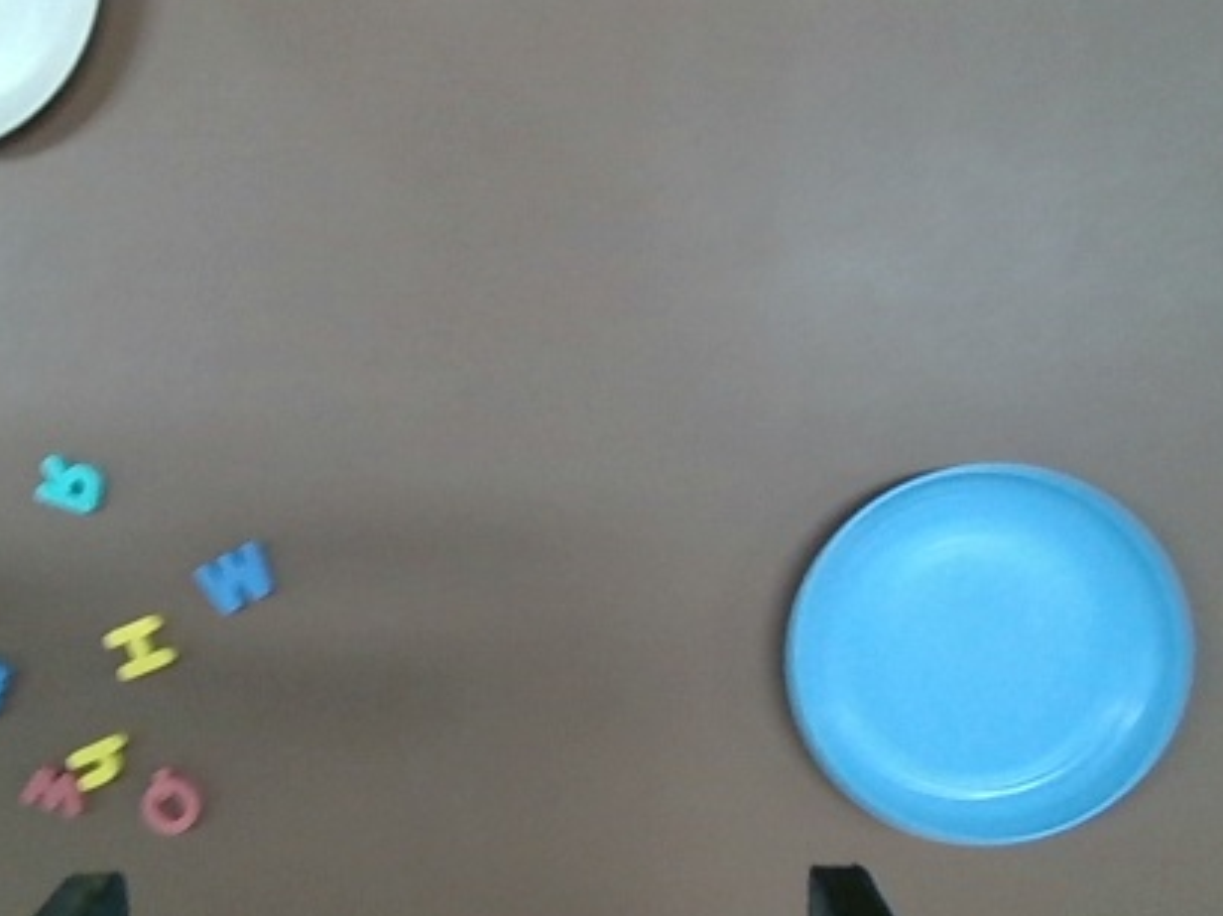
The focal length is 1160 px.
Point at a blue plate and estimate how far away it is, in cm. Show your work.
Location: (989, 637)
Endpoints: (787, 654), (1191, 654)
Size in pixels = 1191 - 787 = 404 px
Real size ~ 20.1 cm
Distance = focal length * real size / size in pixels = 1160 * 20.1 / 404 = 57.7 cm
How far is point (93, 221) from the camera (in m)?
0.645
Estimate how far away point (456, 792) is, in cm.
64.8
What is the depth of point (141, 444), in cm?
65.3
